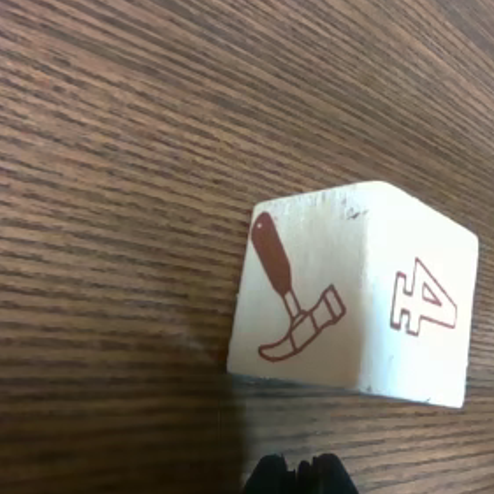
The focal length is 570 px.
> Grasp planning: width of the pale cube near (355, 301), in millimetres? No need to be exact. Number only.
39
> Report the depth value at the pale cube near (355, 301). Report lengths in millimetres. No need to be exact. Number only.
80
